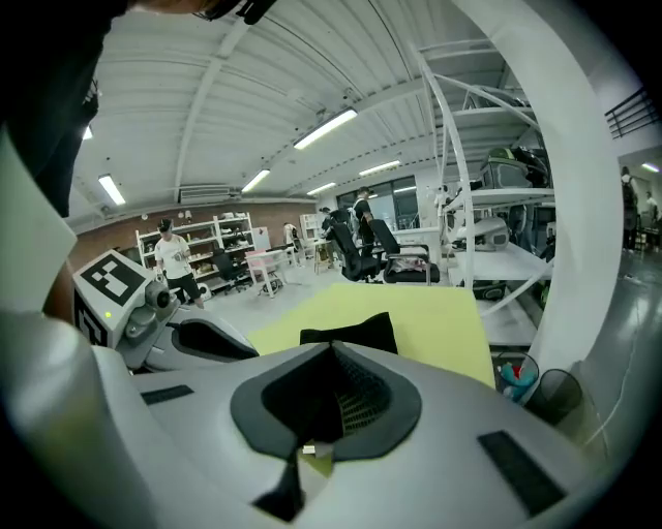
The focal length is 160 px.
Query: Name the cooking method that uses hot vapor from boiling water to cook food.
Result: Steaming.
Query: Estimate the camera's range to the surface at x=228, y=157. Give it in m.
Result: Approximately 2.45 meters.
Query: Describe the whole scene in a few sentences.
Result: A fisheye view looks out over grey gripper hardware toward a yellow-green surface in a large workshop-like room. Behind it are black office chairs, desks, white shelves and several people standing around. Long lights hang from the white ceiling, and a metal rack full of gear stands on the right.
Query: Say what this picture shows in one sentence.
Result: It shows a wide-angle view from a gripper in a bright indoor workspace, with a yellow-green surface ahead and people, chairs and shelves in the background.
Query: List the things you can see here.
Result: Grey gripper parts, black-and-white markers, a yellow-green surface, office chairs, people, shelves, a metal rack, mesh bins and ceiling lights.
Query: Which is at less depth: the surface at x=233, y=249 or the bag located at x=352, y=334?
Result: The nearer one is the bag located at x=352, y=334.
